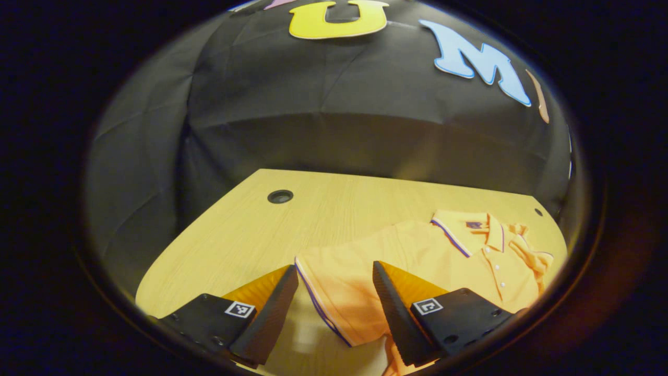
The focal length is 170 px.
Q1. Estimate the camera's range to the spot at (294, 180). [millimetres]
A1. 420

Q2. Tell me the depth offset from the shirt seen at (417, 261) to the spot at (382, 161). [millimetres]
A2. 235

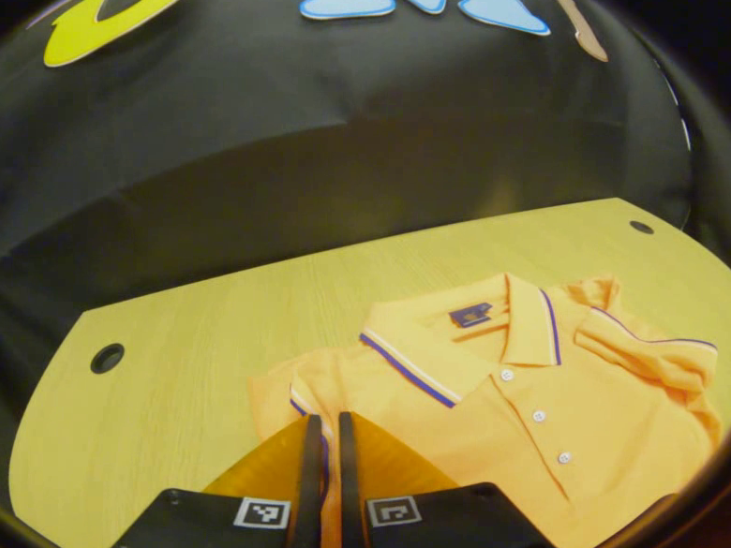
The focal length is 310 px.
Q3. Estimate the camera's range to the shirt seen at (534, 410). [millimetres]
A3. 159

Q4. Tell me the depth offset from the spot at (279, 349) to the spot at (345, 192). [millimetres]
A4. 125

